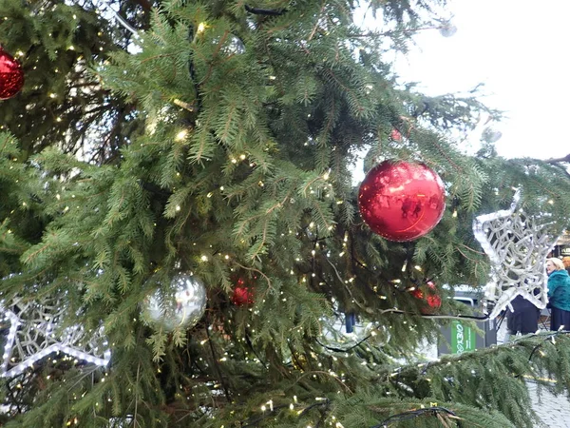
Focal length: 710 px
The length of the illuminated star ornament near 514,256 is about 0.4 m.
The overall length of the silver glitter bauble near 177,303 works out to 0.2 m.
